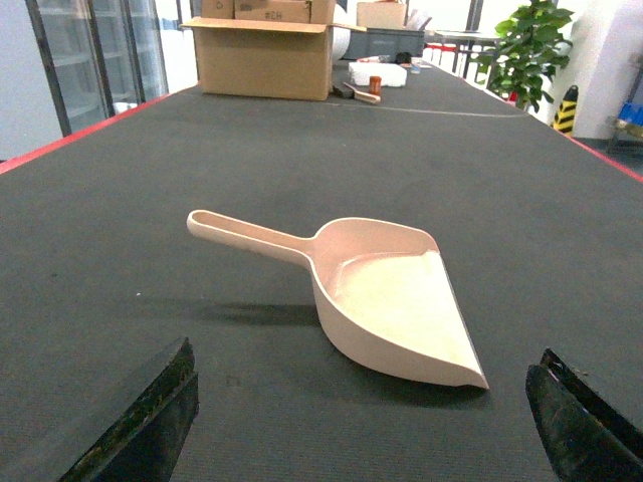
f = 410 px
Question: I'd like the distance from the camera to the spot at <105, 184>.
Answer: The camera is 74.1 cm from the spot at <105, 184>.

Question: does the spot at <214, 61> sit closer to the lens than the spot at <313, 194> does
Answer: No

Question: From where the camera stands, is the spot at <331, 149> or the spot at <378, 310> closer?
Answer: The spot at <378, 310> is closest.

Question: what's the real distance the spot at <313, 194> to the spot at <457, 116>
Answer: Close to 84.5 cm.

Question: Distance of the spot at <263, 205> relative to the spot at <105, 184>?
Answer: Estimated: 31.8 cm.

